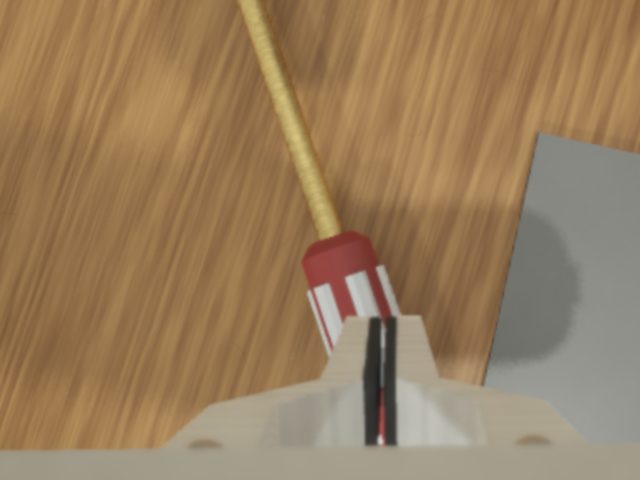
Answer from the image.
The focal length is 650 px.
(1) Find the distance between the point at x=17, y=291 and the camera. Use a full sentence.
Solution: From the lens, the point at x=17, y=291 is about 17.5 cm away.
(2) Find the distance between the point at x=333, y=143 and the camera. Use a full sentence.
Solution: From the lens, the point at x=333, y=143 is about 16.5 cm away.
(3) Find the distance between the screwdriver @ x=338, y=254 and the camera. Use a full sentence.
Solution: From the lens, the screwdriver @ x=338, y=254 is about 14.6 cm away.
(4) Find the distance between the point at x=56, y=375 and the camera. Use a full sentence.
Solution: From the lens, the point at x=56, y=375 is about 17.2 cm away.
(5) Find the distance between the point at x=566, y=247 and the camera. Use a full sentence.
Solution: From the lens, the point at x=566, y=247 is about 15.3 cm away.
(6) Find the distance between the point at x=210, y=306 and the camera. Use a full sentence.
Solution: From the lens, the point at x=210, y=306 is about 16.7 cm away.
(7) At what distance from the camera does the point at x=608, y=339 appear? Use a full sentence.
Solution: The z-distance from the camera to the point at x=608, y=339 is 15.0 cm.
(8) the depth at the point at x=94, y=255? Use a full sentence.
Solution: The picture puts the point at x=94, y=255 at a depth of 17.2 cm.
